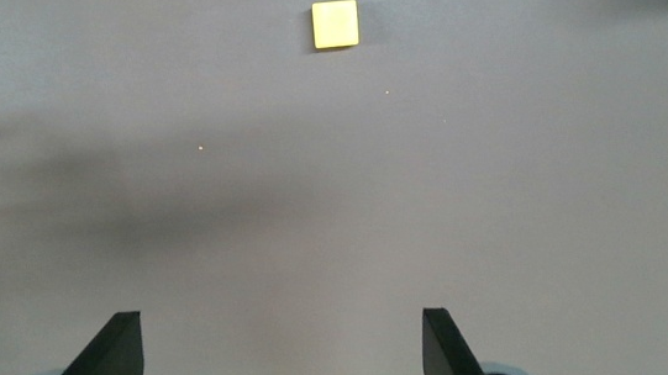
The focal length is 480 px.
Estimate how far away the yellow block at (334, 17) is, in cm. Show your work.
Actual span ≈ 5.2 cm
Endpoints: (333, 0), (337, 48)
Span in the image = sqrt((337 - 333)^2 + (48 - 0)^2) = 48 px
Distance from the camera = focal length * actual span / span in the image = 480 * 5.2 / 48 = 52.0 cm
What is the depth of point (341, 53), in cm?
58.6
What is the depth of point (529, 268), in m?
0.64
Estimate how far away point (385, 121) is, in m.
0.60
